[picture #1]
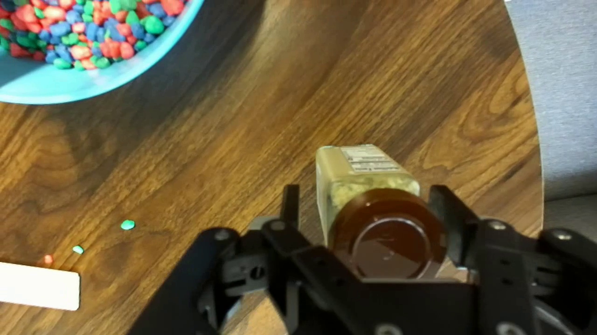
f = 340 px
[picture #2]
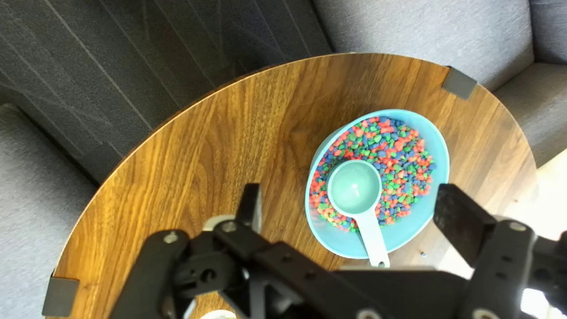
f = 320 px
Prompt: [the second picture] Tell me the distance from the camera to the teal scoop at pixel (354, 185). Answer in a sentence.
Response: The z-distance from the camera to the teal scoop at pixel (354, 185) is 363mm.

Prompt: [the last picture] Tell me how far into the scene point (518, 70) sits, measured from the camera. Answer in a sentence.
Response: The distance between the lens and point (518, 70) is 1273mm.

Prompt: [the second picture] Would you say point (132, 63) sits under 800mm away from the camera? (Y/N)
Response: N

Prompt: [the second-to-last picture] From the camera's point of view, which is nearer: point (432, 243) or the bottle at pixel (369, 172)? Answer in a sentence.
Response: In the comparison between point (432, 243) and the bottle at pixel (369, 172), the closer to the camera is point (432, 243).

